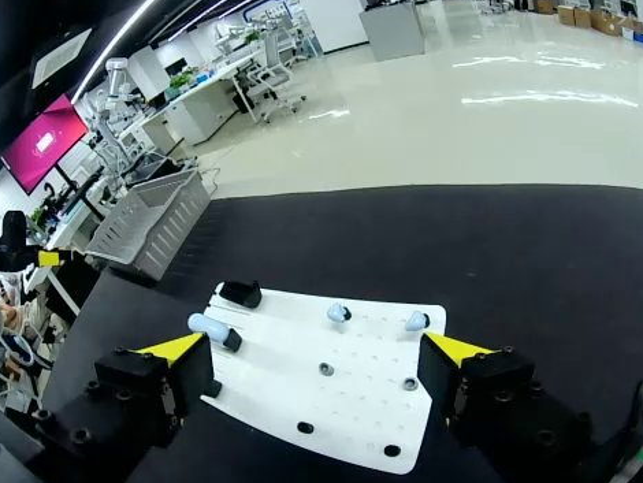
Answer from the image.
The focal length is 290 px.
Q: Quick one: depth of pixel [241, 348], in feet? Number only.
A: 1.0
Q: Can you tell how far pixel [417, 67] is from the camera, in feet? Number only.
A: 9.0
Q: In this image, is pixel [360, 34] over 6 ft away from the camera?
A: Yes.
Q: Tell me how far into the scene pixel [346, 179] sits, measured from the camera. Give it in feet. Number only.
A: 5.9
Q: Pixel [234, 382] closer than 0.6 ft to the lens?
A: No.
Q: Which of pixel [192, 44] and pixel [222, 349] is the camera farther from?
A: pixel [192, 44]
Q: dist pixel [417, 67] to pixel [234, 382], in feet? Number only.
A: 11.4
